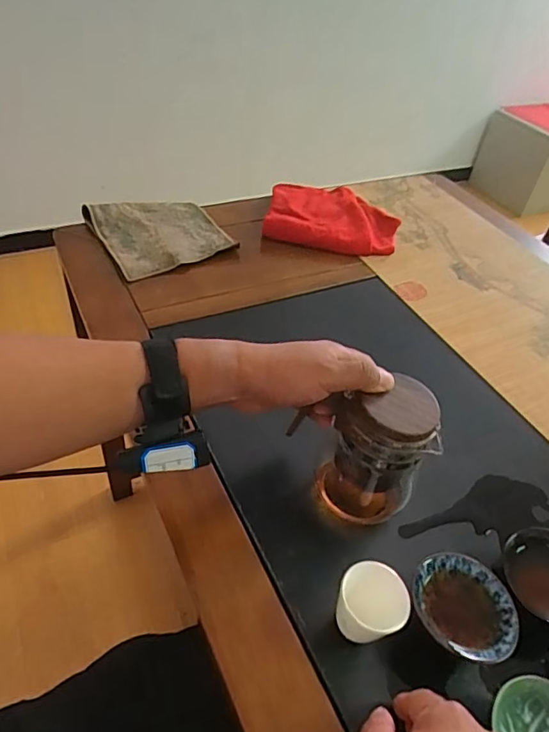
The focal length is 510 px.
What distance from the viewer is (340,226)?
2.707ft

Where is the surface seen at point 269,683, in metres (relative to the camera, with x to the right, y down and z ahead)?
(-0.004, 0.236, 0.381)

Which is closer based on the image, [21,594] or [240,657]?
[240,657]

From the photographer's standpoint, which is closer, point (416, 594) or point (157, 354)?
point (157, 354)

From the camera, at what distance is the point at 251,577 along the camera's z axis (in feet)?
1.423

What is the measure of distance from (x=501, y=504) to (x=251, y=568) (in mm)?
273

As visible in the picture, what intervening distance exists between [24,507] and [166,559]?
363 millimetres

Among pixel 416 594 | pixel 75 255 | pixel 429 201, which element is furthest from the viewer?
pixel 429 201

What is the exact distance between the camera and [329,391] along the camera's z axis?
0.409 m

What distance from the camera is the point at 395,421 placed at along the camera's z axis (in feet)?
1.351

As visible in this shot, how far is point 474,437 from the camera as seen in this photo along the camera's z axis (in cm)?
58.8

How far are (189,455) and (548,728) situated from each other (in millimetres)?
336

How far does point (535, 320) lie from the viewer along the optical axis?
739 millimetres

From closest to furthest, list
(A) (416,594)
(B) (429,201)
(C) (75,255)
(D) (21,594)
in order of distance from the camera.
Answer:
(A) (416,594), (C) (75,255), (B) (429,201), (D) (21,594)

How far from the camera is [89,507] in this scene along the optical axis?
4.021 feet

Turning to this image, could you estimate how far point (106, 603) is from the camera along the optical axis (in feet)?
3.533

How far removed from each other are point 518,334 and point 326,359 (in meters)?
0.426

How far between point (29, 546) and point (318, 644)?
96.9 cm

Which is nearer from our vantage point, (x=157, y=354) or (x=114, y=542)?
(x=157, y=354)

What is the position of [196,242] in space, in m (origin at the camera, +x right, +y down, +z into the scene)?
(-0.119, -0.187, 0.780)

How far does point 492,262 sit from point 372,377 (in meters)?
0.528

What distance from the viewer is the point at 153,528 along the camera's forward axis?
3.952ft

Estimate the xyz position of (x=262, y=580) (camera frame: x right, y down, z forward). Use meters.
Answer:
(-0.010, 0.181, 0.432)
